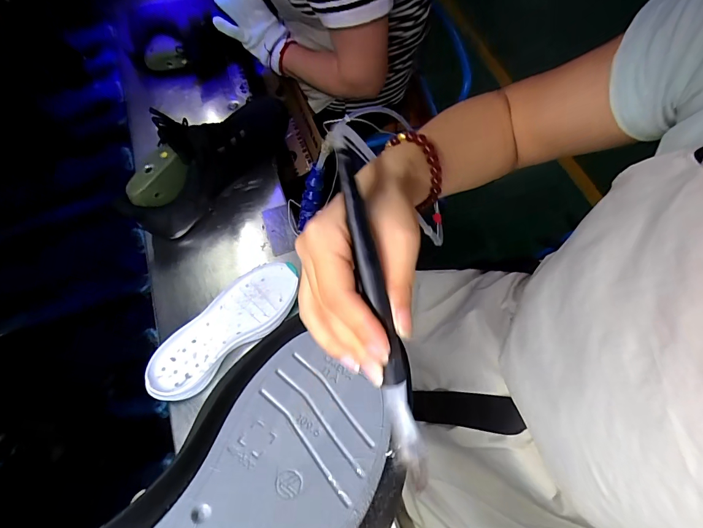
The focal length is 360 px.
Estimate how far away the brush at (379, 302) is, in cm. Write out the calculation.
Edges: (340, 123), (418, 490)
Actual span parallel to the image plane ≈ 19.5 cm
Span in pixels = √((418 - 340)² + (490 - 123)²) = 375 px
Depth = focal length · actual span / span in pixels = 360 · 19.5 / 375 = 18.7 cm
